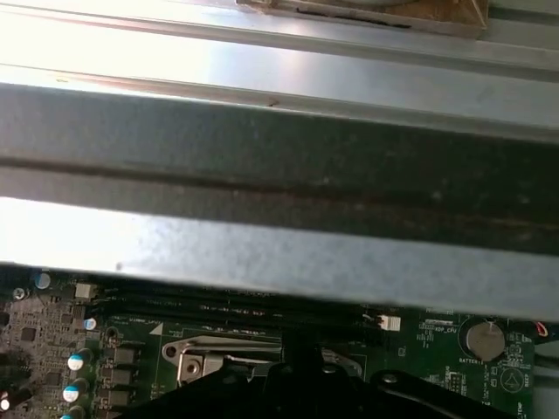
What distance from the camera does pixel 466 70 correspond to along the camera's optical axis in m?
0.220

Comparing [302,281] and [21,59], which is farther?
[21,59]

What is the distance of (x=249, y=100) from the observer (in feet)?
0.715

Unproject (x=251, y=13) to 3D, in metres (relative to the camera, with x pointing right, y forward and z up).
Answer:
(-0.017, 0.221, 0.129)

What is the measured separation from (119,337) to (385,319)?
5.30 inches

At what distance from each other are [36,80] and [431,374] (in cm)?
28.7

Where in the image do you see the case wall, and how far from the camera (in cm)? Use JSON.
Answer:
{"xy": [279, 157], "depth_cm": 3.5}

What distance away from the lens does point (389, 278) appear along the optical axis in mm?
35

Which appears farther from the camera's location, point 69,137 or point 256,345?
point 256,345

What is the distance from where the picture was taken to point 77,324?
0.584 ft

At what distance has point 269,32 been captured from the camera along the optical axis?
0.220 metres

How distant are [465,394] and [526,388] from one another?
0.032 m

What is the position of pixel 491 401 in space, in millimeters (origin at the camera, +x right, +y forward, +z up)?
(111, 179, -98)

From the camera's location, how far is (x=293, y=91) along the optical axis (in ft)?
0.714

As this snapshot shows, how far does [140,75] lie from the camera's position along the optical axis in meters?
0.217

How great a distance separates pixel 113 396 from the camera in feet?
0.554

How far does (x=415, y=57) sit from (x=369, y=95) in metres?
0.040
